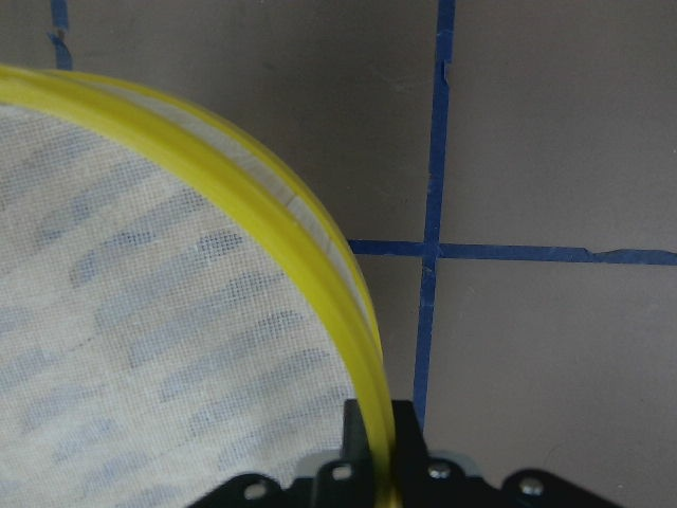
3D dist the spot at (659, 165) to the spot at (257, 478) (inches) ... 12.5
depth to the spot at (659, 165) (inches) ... 12.2
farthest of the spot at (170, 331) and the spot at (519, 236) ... spot at (519, 236)
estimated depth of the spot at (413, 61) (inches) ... 11.8
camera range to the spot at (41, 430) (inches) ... 6.6
